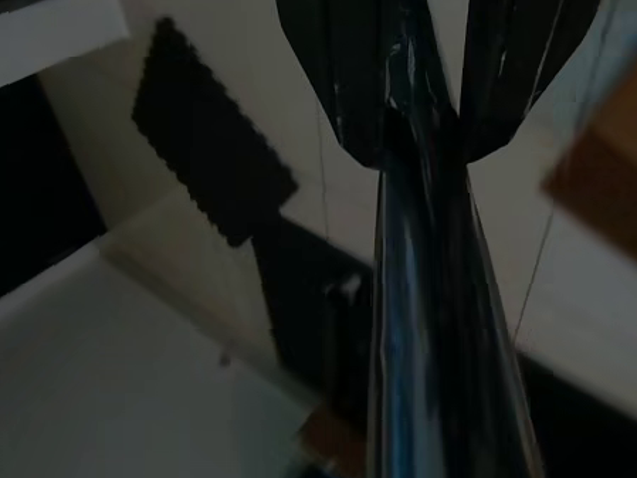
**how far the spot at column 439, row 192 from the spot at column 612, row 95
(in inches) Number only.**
27.9

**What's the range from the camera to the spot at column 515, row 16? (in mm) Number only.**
66

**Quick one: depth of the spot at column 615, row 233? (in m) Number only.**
0.639

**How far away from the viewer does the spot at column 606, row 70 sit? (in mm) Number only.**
675

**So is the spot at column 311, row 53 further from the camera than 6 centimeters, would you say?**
Yes.

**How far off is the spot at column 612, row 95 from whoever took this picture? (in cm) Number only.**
67.2

